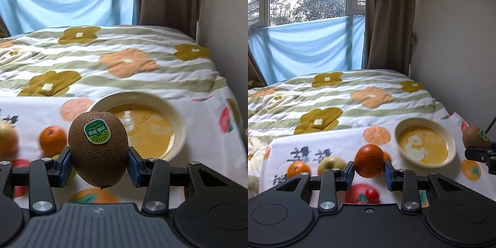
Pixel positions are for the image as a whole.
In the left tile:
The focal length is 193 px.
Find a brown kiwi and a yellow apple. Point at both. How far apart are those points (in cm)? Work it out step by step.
Brown kiwi: at (98, 150), depth ~ 12.2 cm
Yellow apple: at (1, 137), depth ~ 33.4 cm
Difference in the image plane ~ 18.9 cm
Depth difference = 33.4 - 12.2 = 21.2 cm
Straight-line distance = sqrt(difference in the image plane**2 + depth difference**2) = sqrt(18.9**2 + 21.2**2) = 28.4 cm
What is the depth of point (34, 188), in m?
0.069
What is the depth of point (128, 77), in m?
0.869
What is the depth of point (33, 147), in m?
0.378
